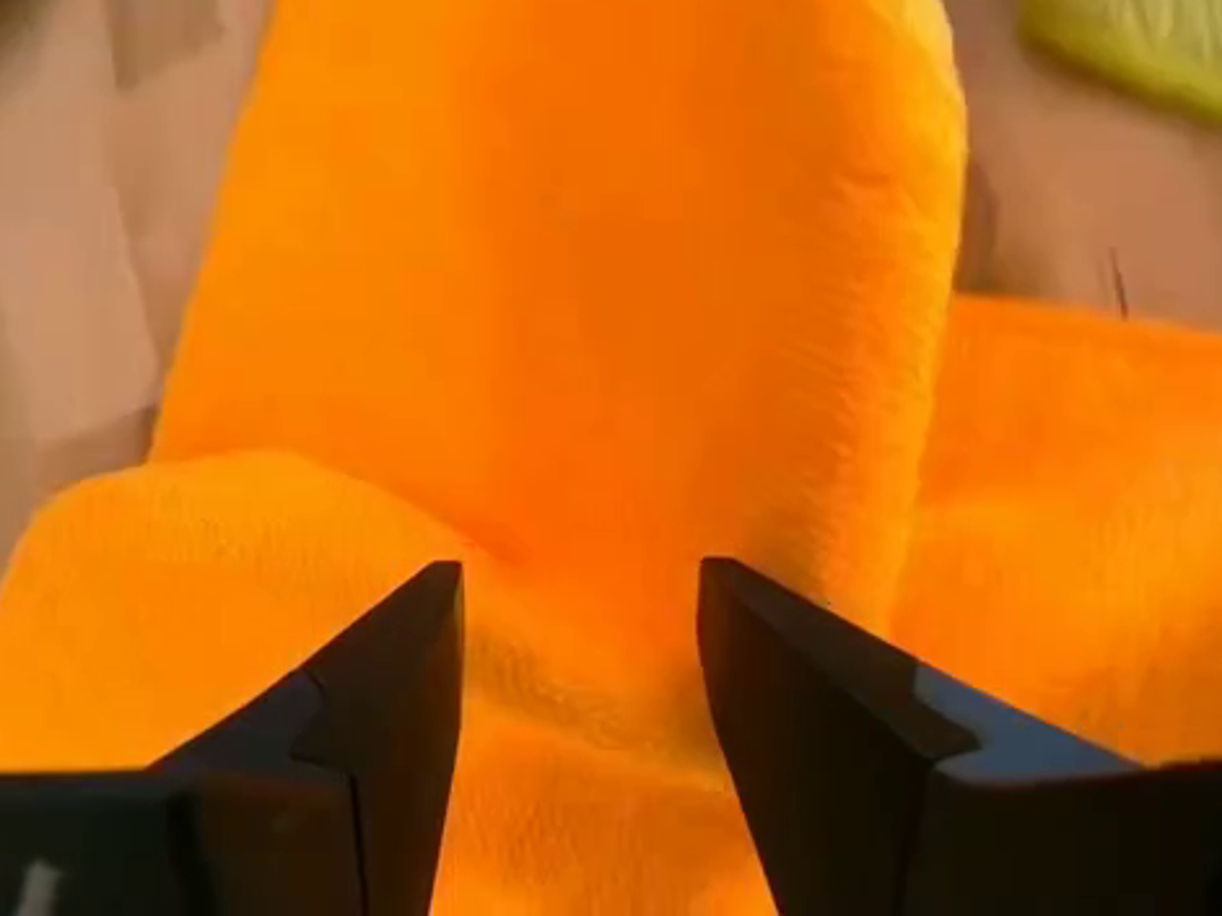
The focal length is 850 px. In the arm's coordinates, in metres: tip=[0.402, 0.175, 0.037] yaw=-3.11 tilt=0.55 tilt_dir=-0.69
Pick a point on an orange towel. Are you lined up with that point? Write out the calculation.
Orange towel: pixel (585, 356)
Where the gripper would land: (632, 573)
Offset right in the picture ≈ -0.009 m
Offset up in the picture ≈ 0.033 m
Picture right, in the arm's axes = (cos(yaw), sin(yaw)) = (cos(-3.11), sin(-3.11)) = (-1.000, -0.032)
Picture up, in the arm's axes = (-sin(yaw), cos(yaw)) = (0.032, -1.000)
Move = offset right × picture right + offset up × picture up = -0.009 × (-1.000, -0.032) + 0.033 × (0.032, -1.000) = (0.010, -0.033) m
Goal = tip + move = (0.402, 0.175) + (0.010, -0.033) = (0.412, 0.142) m
Distance to move = √(0.010² + (-0.033)²) = 0.034 m
Lined up (within 0.02 m)? 0.034 ≥ 0.02, so no
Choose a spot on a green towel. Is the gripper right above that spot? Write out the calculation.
Green towel: pixel (1212, 45)
Where the gripper would land: (632, 573)
Offset right in the picture ≈ 0.075 m
Offset up in the picture ≈ 0.072 m
Picture right, in the arm's axes = (cos(yaw), sin(yaw)) = (cos(-3.11), sin(-3.11)) = (-1.000, -0.032)
Picture up, in the arm's axes = (-sin(yaw), cos(yaw)) = (0.032, -1.000)
Move = offset right × picture right + offset up × picture up = 0.075 × (-1.000, -0.032) + 0.072 × (0.032, -1.000) = (-0.073, -0.074) m
Goal = tip + move = (0.402, 0.175) + (-0.073, -0.074) = (0.329, 0.101) m
Distance to move = √((-0.073)² + (-0.074)²) = 0.104 m
Lined up (within 0.02 m)? 0.104 ≥ 0.02, so no
